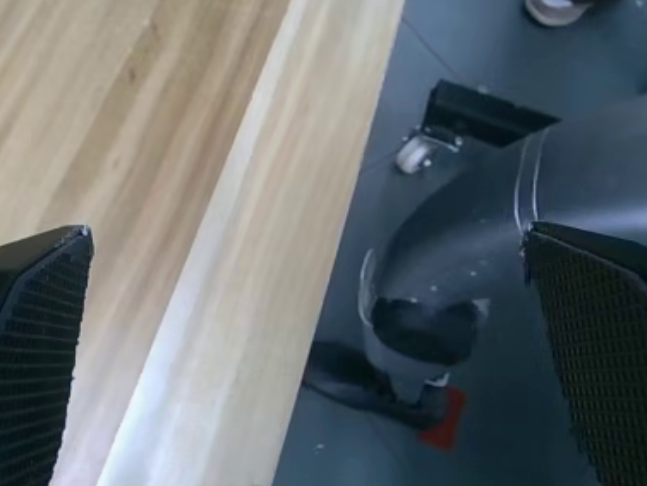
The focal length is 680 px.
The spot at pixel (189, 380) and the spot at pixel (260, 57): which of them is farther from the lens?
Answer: the spot at pixel (260, 57)
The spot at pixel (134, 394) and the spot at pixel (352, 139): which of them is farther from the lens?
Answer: the spot at pixel (352, 139)
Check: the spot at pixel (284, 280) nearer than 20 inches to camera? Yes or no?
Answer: yes
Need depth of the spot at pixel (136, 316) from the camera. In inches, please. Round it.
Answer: 9 inches
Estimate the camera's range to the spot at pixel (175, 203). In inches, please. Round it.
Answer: 10 inches
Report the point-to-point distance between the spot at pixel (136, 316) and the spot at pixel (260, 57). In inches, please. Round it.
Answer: 5 inches
